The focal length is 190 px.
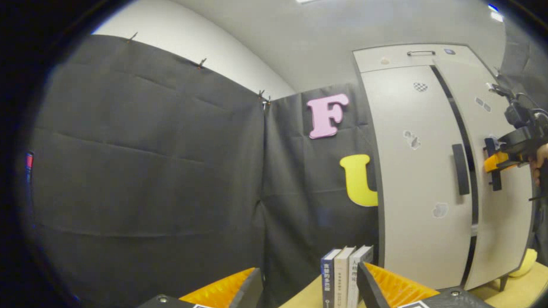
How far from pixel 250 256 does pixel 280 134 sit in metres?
1.052

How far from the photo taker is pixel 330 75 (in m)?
2.914

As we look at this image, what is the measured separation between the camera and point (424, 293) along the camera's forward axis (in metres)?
0.053

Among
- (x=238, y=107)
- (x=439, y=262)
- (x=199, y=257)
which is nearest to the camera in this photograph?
(x=439, y=262)

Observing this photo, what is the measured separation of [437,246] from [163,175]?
3.551 ft

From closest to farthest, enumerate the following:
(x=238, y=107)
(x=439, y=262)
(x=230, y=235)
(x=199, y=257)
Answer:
(x=439, y=262), (x=199, y=257), (x=230, y=235), (x=238, y=107)

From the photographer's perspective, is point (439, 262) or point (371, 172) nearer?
point (439, 262)

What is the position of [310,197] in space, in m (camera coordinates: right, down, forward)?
(0.248, 0.340, 1.252)

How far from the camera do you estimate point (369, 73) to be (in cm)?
59.1

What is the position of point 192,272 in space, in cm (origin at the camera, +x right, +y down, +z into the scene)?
(-44.7, 63.8, 70.1)

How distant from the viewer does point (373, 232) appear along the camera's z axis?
0.962 metres

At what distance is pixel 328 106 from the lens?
1.395 meters

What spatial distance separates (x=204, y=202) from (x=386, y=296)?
975 mm

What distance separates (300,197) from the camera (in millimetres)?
1287

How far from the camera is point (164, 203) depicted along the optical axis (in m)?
0.725

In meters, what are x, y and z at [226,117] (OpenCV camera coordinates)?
(-0.316, -0.273, 1.200)

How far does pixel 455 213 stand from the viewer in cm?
31.3

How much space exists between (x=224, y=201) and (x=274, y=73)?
255.5cm

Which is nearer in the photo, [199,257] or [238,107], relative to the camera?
[199,257]

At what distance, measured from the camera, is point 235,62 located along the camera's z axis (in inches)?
78.45

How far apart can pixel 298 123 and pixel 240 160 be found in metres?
0.561

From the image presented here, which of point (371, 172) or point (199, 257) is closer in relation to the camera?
point (199, 257)

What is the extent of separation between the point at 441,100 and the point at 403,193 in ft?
1.237
